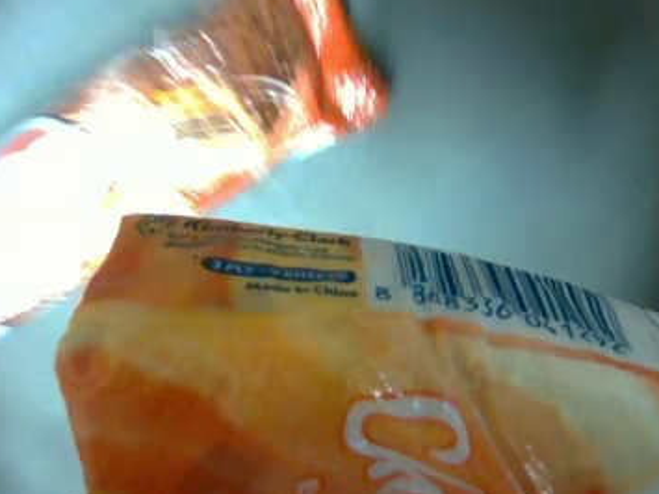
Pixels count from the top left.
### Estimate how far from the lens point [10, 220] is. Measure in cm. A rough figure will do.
Point [10, 220] sits about 21 centimetres away.

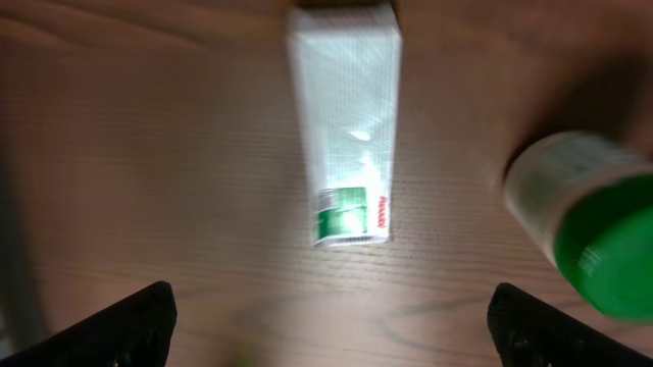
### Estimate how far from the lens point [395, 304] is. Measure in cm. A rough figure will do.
Point [395, 304] sits about 27 centimetres away.

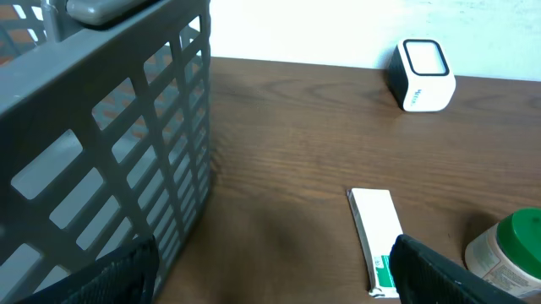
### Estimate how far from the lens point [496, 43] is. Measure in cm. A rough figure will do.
Point [496, 43] sits about 54 centimetres away.

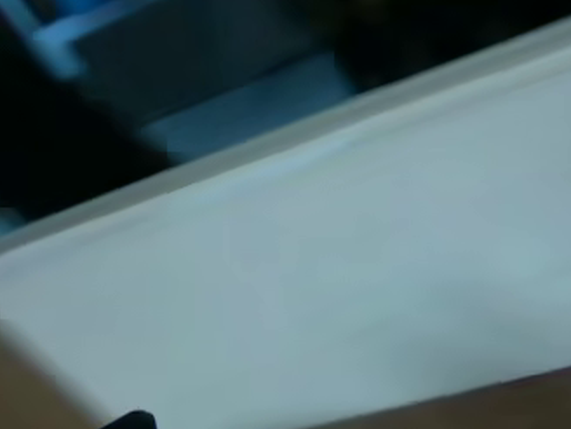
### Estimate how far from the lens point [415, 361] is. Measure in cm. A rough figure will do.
Point [415, 361] sits about 65 centimetres away.

